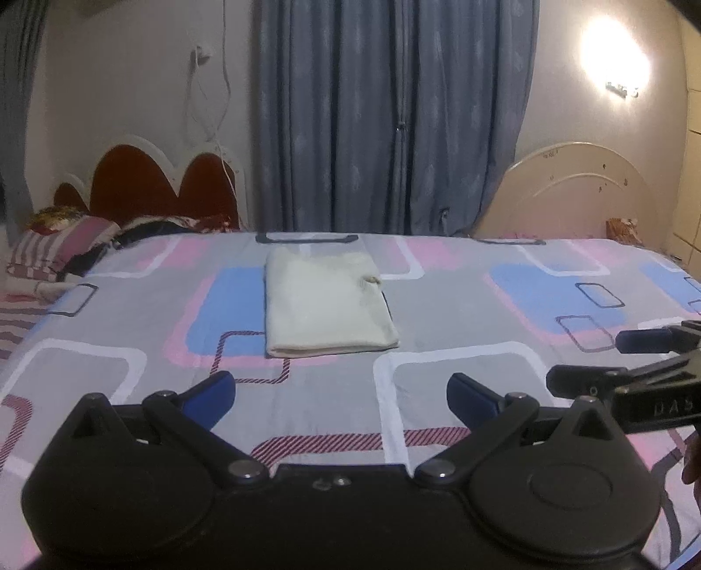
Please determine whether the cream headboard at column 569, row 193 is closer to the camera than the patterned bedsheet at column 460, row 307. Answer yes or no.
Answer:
No.
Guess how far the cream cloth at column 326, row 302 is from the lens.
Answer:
49.9 cm.
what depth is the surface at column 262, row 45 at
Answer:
113.9 cm.
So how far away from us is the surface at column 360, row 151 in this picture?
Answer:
145.6 cm.
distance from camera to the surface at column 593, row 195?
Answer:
152.9 cm.
